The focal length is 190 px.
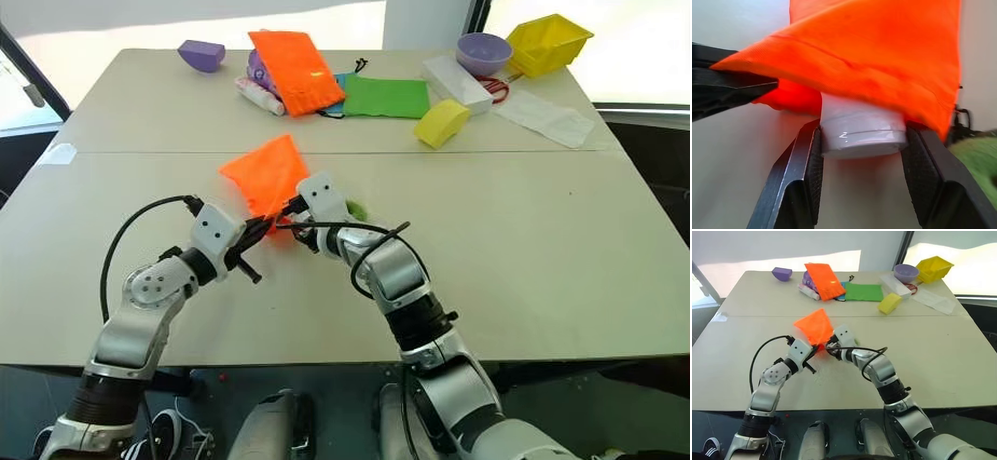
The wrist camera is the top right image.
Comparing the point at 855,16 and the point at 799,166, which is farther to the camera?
the point at 855,16

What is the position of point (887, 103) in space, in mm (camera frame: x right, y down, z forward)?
(19, -4, 77)

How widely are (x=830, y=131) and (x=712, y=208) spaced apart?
0.083m

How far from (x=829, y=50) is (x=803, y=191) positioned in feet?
0.175

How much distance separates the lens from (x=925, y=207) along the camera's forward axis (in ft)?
0.217

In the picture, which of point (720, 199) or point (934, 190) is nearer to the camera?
point (934, 190)

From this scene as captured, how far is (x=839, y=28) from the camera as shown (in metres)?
0.080

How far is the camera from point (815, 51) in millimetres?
73

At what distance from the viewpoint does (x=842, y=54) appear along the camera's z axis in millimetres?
77

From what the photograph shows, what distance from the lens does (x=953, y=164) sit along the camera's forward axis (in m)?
0.061

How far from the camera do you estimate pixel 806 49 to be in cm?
7.2

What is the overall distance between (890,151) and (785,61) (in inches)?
2.35

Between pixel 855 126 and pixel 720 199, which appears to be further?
pixel 720 199

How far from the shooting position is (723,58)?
77mm

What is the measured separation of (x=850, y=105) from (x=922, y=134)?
31 millimetres

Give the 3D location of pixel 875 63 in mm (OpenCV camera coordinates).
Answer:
(15, -22, 82)

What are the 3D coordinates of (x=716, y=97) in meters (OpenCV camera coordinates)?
(-0.053, -0.007, 0.079)

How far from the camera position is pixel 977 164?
0.259 ft

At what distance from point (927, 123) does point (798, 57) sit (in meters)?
0.062

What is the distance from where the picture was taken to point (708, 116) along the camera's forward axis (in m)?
0.087

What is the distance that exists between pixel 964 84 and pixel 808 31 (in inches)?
4.21
